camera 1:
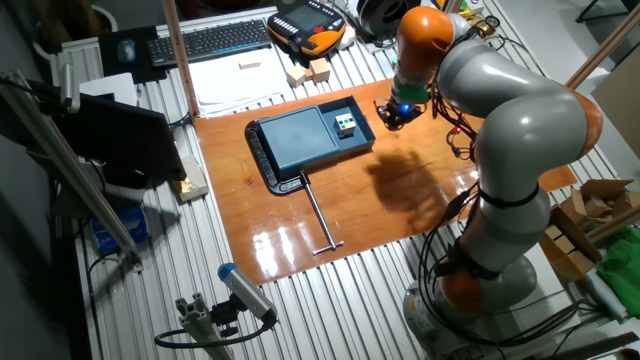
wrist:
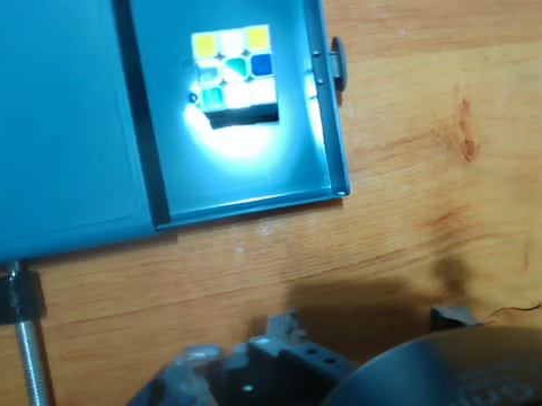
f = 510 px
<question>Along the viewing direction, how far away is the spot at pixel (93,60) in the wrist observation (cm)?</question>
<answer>35 cm</answer>
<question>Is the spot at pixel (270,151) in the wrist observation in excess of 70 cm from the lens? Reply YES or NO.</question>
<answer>NO</answer>
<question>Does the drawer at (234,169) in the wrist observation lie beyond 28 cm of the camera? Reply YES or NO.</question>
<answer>YES</answer>
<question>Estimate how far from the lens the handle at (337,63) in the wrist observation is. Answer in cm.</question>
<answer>38 cm</answer>
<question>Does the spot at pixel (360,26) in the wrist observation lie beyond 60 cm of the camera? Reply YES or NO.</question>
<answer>NO</answer>
